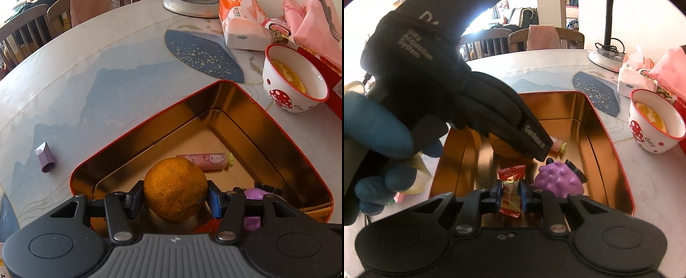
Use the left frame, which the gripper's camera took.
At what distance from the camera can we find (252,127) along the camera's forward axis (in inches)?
7.08

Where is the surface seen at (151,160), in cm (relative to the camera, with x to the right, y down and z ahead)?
(-2.1, 2.3, 18.7)

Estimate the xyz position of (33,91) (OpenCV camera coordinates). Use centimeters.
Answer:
(-24.6, -8.5, 23.8)

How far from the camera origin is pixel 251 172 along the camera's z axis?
0.605 ft

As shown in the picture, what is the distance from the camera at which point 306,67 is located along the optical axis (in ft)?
0.69

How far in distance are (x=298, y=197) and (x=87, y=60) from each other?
38.1 cm

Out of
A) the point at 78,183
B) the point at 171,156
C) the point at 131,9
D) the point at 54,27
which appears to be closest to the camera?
the point at 78,183

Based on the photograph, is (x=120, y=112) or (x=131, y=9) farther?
(x=131, y=9)

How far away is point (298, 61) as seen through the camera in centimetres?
21.5

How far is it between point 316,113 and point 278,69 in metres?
0.12

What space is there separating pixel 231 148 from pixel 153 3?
44.9cm

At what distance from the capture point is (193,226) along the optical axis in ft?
0.53

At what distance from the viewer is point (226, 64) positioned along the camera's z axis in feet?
0.88

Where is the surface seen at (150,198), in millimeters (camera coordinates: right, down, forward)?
(-15, 43, 123)

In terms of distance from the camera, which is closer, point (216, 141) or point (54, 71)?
point (216, 141)

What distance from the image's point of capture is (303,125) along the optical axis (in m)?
0.22

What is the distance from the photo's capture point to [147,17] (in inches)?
13.48

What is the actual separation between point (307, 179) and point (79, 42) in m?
0.44

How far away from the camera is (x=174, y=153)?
0.19 m

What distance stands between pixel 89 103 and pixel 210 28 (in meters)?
0.29

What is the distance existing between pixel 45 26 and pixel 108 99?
2.912 ft

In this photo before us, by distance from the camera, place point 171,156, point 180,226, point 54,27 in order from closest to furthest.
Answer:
point 180,226 → point 171,156 → point 54,27

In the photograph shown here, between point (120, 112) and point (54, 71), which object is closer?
point (120, 112)
